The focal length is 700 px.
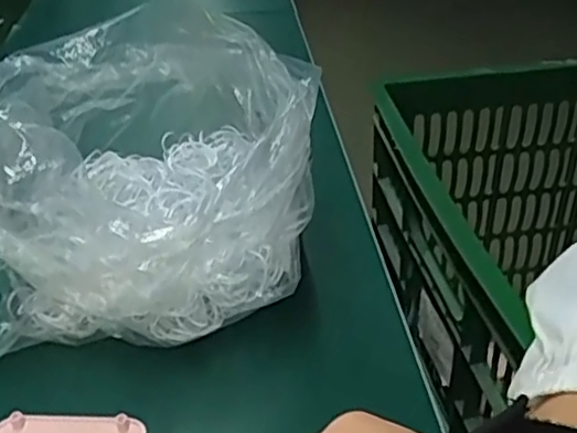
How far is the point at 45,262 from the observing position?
1.403 ft

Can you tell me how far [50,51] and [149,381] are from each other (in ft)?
0.888

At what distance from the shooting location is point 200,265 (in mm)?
476

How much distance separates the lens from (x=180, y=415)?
488 mm

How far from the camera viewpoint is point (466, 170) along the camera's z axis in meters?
0.789

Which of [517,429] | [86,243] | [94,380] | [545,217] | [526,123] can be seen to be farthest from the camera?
[545,217]

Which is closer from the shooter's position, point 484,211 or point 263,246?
point 263,246

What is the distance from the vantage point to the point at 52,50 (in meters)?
0.562

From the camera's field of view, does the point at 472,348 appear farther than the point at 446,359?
No

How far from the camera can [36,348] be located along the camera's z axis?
51.4 centimetres

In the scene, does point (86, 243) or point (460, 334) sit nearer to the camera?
point (86, 243)

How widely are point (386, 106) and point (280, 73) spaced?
0.501 feet

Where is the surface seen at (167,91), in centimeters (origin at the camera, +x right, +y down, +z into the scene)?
(-10.2, -10.6, 59.4)

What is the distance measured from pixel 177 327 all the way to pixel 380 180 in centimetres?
33.1

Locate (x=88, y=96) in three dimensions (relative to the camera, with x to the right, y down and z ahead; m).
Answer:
(-0.164, -0.099, 0.583)

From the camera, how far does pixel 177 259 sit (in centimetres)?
42.7

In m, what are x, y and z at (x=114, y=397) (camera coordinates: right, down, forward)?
(-0.120, 0.125, 0.489)

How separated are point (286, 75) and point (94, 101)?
0.166m

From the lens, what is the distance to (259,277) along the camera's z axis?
50.2 cm

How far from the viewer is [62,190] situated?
1.517 ft

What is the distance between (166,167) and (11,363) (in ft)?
0.603

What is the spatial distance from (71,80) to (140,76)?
57 mm

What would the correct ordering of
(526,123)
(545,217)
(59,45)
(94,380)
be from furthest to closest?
(545,217) → (526,123) → (59,45) → (94,380)
